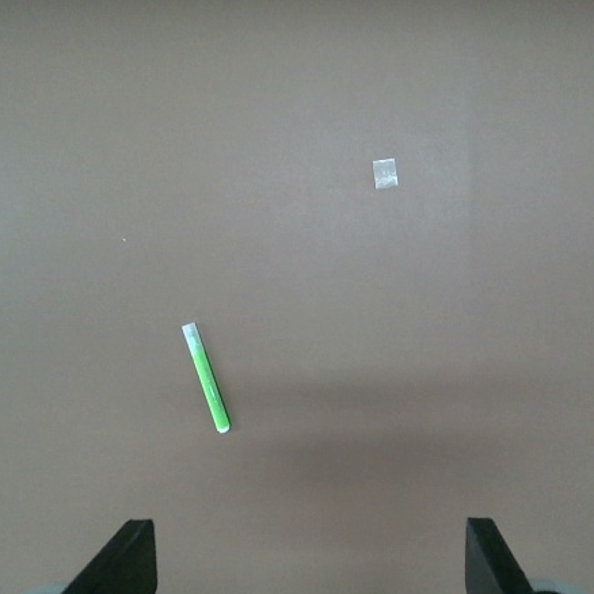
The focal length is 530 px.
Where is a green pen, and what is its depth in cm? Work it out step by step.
Location: (206, 379)
Opposite edges: (188, 324), (225, 431)
Apparent size = √((225 - 188)² + (431 - 324)²) = 113 px
True size ≈ 13.1 cm
Distance = focal length · true size / apparent size = 530 · 13.1 / 113 = 61.4 cm
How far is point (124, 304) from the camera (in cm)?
59.6
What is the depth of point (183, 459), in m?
0.62
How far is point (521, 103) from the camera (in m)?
0.54
